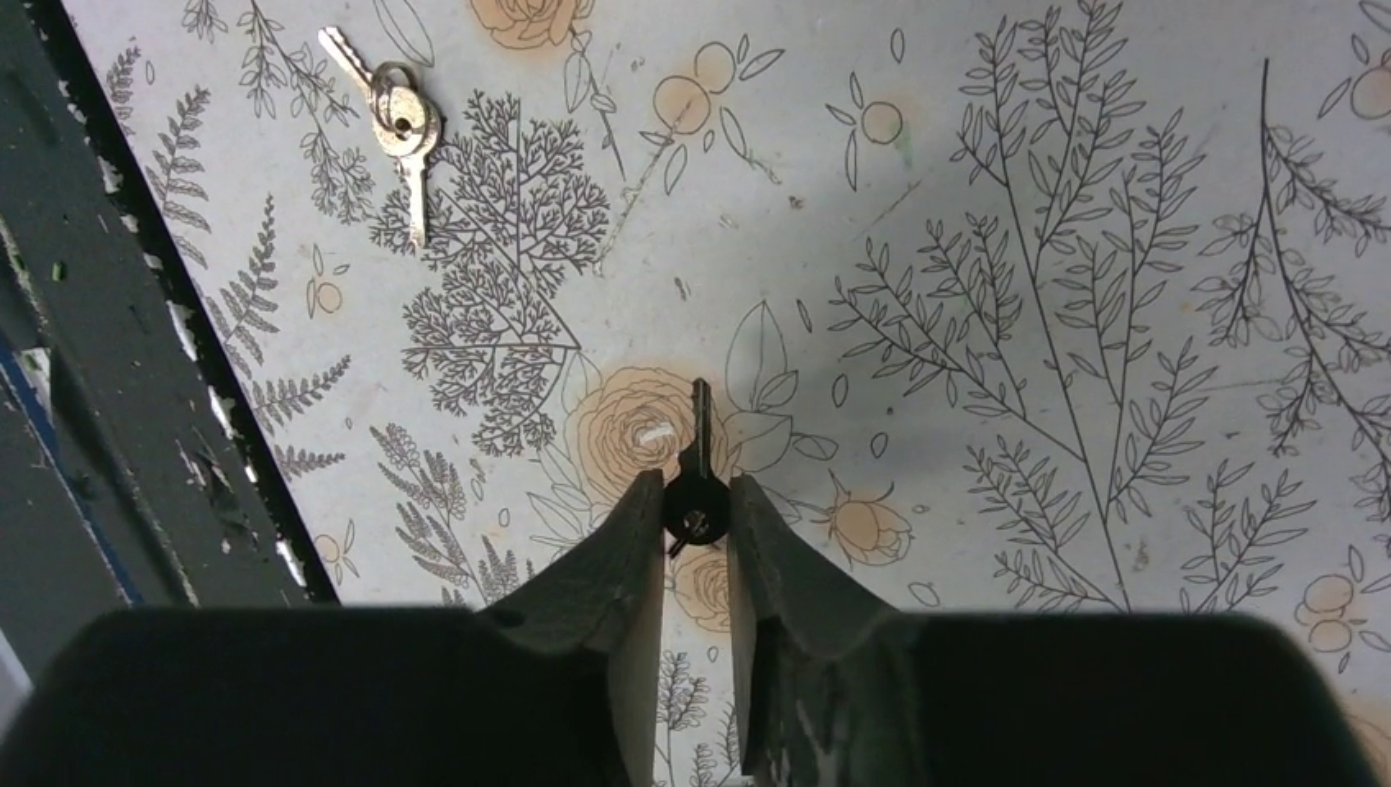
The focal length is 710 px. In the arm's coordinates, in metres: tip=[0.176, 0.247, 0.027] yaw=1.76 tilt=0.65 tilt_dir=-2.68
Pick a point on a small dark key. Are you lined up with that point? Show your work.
Small dark key: at (697, 443)
Spot straight below the gripper: (706, 474)
Offset right in the image: about -0.004 m
Offset up in the image: about 0.004 m
Image right, in the arm's axes = (cos(yaw), sin(yaw)) = (cos(1.76), sin(1.76)) = (-0.188, 0.982)
Image up, in the arm's axes = (-sin(yaw), cos(yaw)) = (-0.982, -0.188)
Move = offset right * image right + offset up * image up = -0.004 * (-0.188, 0.982) + 0.004 * (-0.982, -0.188) = (-0.003, -0.005) m
Goal = tip + move = (0.176, 0.247) + (-0.003, -0.005) = (0.173, 0.242) m
Distance to move = sqrt((-0.003)^2 + (-0.005)^2) = 0.006 m
Lined up (within 0.02 m)? 0.006 < 0.02, so yes
